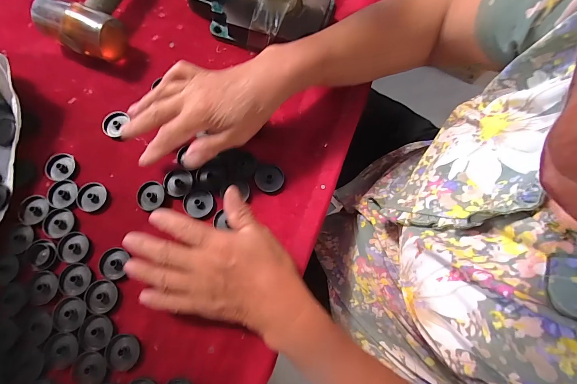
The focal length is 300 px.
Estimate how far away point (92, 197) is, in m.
0.34
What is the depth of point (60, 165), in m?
0.35
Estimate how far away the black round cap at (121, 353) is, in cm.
29.6
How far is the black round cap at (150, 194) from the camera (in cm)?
34.0
